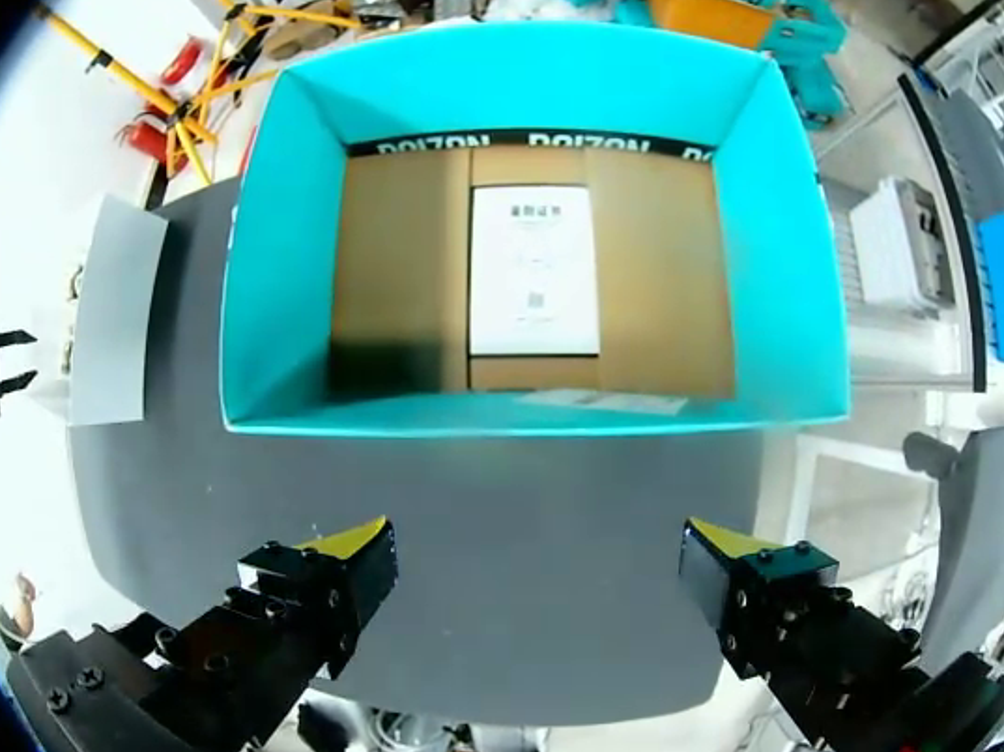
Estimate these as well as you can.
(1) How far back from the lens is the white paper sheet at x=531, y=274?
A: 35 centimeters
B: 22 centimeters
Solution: A
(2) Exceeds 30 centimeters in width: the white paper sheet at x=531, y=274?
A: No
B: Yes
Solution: A
